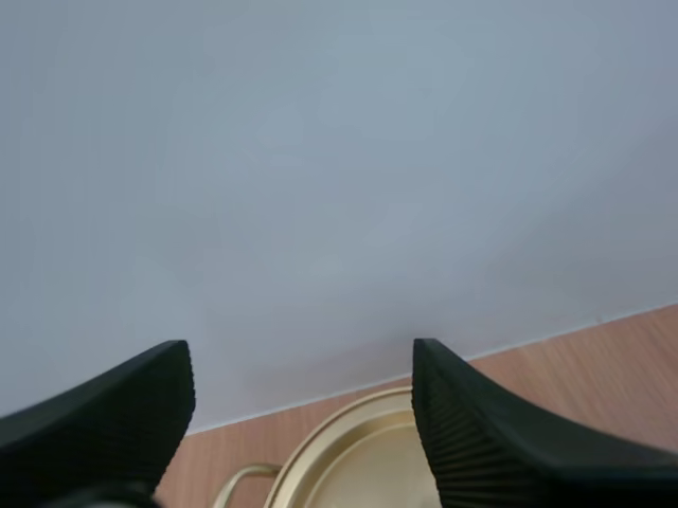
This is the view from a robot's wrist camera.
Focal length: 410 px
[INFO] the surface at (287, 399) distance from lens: 324 mm.
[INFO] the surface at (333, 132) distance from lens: 161 mm.
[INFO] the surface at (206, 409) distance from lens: 317 mm.
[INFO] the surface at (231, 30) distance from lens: 130 mm.
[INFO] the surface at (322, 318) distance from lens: 246 mm.
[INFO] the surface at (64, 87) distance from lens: 137 mm.
